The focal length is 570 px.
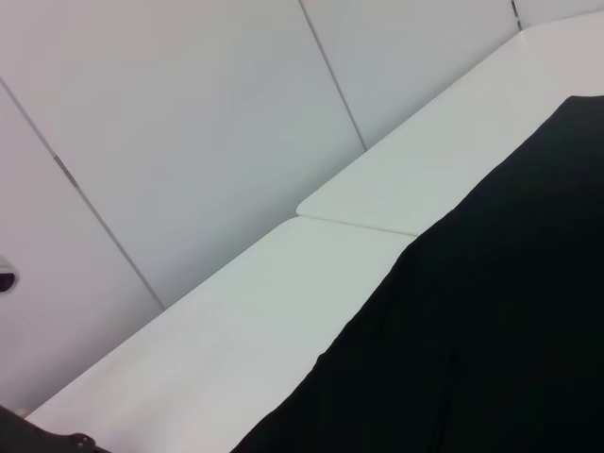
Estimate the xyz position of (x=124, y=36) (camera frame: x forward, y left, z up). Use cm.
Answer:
(71.0, 22.6, 23.6)

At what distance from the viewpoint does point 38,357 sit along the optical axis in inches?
29.14

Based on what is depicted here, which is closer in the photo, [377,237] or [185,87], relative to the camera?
[377,237]

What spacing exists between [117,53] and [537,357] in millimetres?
589

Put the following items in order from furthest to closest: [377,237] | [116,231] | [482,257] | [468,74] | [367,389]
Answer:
[468,74]
[116,231]
[377,237]
[482,257]
[367,389]

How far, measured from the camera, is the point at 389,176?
30.18 inches

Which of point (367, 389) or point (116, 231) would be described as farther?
point (116, 231)

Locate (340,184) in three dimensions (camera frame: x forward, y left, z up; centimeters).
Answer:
(82.5, -4.7, 6.3)

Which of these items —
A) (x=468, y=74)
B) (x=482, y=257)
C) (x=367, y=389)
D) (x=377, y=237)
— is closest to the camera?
(x=367, y=389)

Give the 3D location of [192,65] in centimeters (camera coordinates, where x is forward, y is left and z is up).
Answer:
(75.8, 15.3, 21.5)

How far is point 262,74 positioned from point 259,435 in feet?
1.729

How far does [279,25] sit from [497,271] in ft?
1.629

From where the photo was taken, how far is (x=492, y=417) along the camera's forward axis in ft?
1.185

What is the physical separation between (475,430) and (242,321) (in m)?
0.315

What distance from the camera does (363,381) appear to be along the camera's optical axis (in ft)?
1.444

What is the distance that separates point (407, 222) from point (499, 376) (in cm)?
27.1

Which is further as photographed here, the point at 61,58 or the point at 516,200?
the point at 61,58

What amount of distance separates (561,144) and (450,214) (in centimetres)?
14.6

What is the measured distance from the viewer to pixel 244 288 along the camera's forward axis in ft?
2.241

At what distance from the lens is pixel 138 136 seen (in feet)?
2.446

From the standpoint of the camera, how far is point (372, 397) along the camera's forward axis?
0.422 metres

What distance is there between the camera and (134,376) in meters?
0.627

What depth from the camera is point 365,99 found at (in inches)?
35.61
